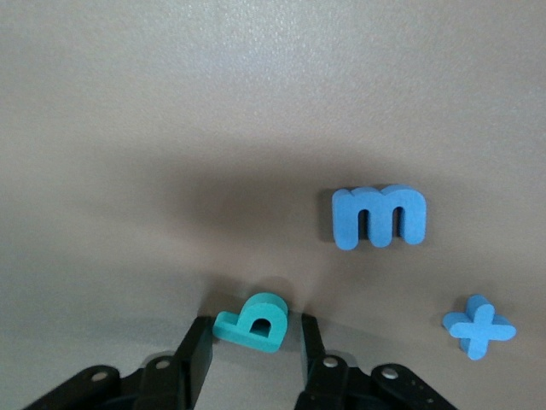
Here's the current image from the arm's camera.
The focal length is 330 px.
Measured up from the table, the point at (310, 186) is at 0.0 cm.
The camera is 13.0 cm above the table.
